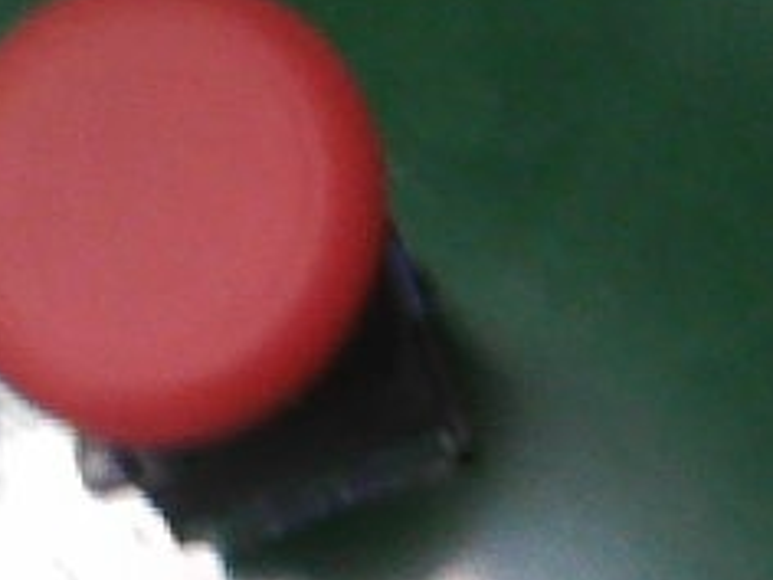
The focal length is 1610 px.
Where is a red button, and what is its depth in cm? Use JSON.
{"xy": [158, 204], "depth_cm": 11.8}
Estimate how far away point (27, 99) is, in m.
0.121
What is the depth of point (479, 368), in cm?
19.6
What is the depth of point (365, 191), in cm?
11.7
